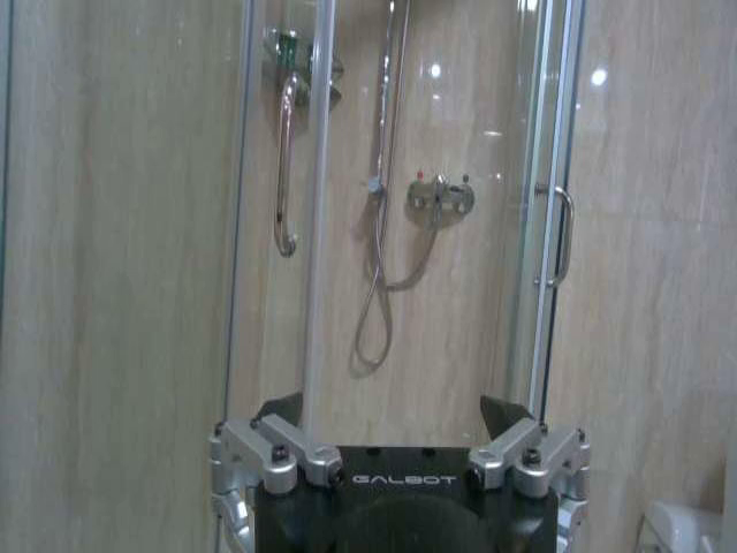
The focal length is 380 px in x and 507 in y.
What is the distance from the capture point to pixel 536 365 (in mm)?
794

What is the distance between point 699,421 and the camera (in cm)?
111.5

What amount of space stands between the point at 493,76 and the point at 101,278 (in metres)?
1.143

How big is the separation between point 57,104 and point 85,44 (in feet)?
0.294

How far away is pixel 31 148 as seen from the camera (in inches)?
22.39

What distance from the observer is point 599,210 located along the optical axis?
1.164 metres

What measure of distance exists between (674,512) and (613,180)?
72.6 centimetres

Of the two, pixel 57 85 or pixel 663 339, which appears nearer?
pixel 57 85

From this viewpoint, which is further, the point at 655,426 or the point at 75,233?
the point at 655,426

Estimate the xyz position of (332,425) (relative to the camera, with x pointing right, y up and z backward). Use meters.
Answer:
(-0.150, -0.384, -1.313)

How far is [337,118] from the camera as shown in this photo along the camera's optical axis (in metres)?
1.303

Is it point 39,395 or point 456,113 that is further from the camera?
point 456,113

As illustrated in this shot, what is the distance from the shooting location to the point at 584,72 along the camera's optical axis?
1.137 m

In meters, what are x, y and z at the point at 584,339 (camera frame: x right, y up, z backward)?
(0.654, -0.141, -1.172)

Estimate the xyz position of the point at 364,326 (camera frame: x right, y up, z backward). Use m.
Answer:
(-0.036, -0.122, -1.291)

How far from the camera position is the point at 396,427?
1.272m

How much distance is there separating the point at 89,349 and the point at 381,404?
0.864 meters

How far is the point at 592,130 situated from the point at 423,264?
60.8 cm

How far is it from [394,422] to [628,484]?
2.395 feet

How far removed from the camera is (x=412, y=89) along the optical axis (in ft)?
4.151

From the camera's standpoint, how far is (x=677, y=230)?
3.699 ft
